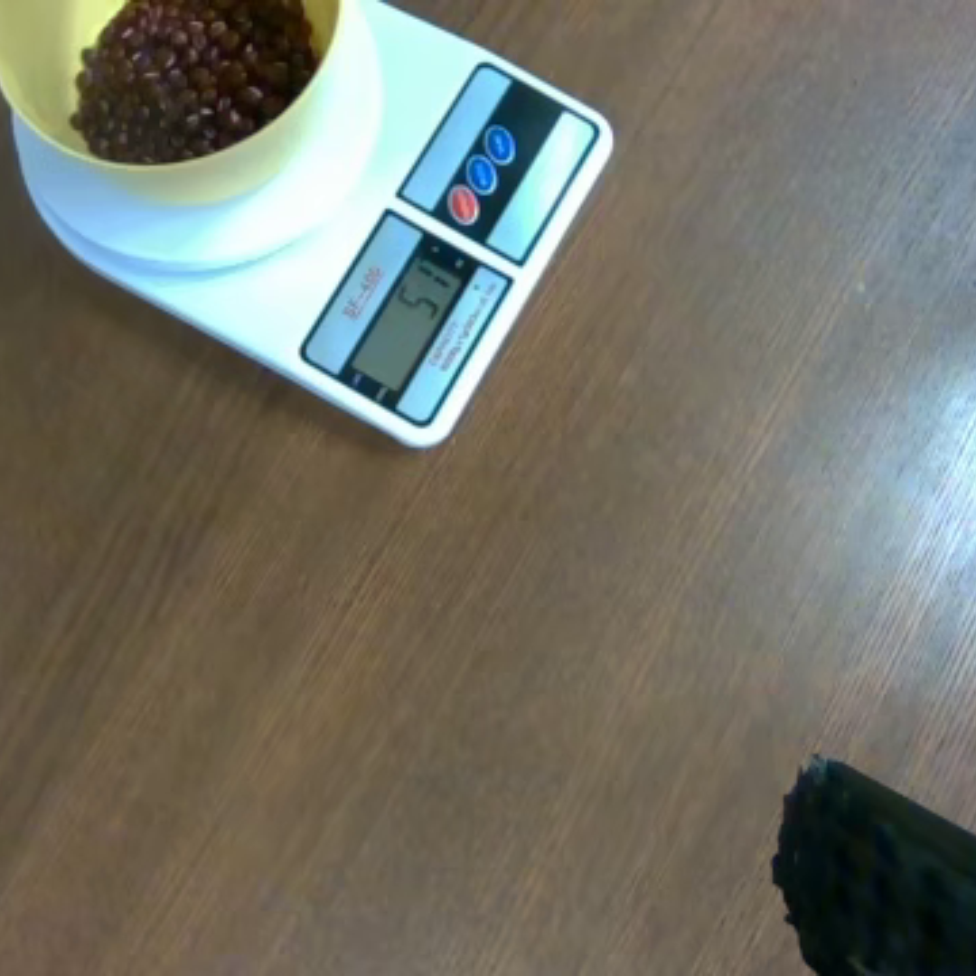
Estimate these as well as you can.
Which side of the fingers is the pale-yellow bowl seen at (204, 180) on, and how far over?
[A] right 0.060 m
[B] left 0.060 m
B
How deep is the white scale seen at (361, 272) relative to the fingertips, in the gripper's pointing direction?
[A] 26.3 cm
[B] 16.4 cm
A
